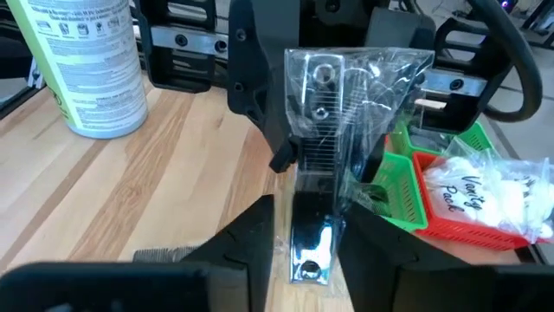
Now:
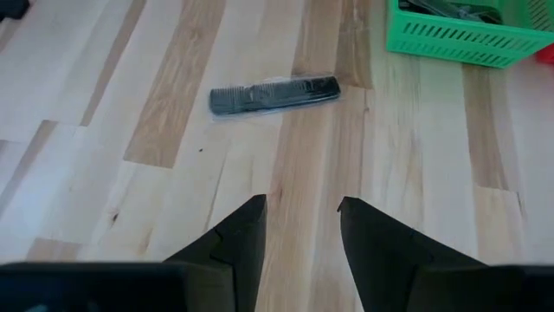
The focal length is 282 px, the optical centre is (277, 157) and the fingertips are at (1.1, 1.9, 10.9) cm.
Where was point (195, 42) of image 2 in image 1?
[131, 199]
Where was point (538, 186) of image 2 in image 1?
out of view
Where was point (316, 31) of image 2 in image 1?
[242, 196]
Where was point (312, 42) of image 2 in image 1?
[237, 206]
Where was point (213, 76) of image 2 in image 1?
[140, 237]
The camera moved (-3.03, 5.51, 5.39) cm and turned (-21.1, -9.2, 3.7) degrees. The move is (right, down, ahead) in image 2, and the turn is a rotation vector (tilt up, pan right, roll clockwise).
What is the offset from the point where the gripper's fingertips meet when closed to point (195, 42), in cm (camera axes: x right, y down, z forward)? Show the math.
Match in image 1: (131, 199)
Lens distortion: small
Without the rotation = (131, 199) rotated by (21.1, 9.2, -3.7) degrees = (183, 102)
Parallax in y = 102 − 42 = 60 px
Pixels from centre = 102 − 157 = -55 px
Depth = (focal length × move down − pixels from centre × move ahead) / parallax = (282 × 5.51 − (-55) × 5.39) / 60 = (1553.82 − (-296.45)) / 60 = 1850.27 / 60 = 30.8 cm
Right of the camera = (x − centre x) × depth / focal length = (195 − 277) × 30.8 / 282 = -9.0 cm
Down from the camera = (y − centre y) × depth / focal length = (42 − 157) × 30.8 / 282 = -12.6 cm
Offset = (right, down, depth) − fingertips = (-9.0, -12.6, 30.8) − (1.1, 1.9, 10.9) = (-10.1, -14.5, 19.9) cm
Between the fingers? no
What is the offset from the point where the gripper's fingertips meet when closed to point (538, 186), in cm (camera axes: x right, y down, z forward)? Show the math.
Match in image 1: out of view, so can't triangulate
Estimated depth ≈ 24.7 cm
Right of the camera ≈ 23.1 cm
Down from the camera ≈ 2.6 cm
Offset = (right, down, depth) − fingertips = (23.1, 2.6, 24.7) − (1.1, 1.9, 10.9) = (22.0, 0.7, 13.8) cm
Between the fingers? no
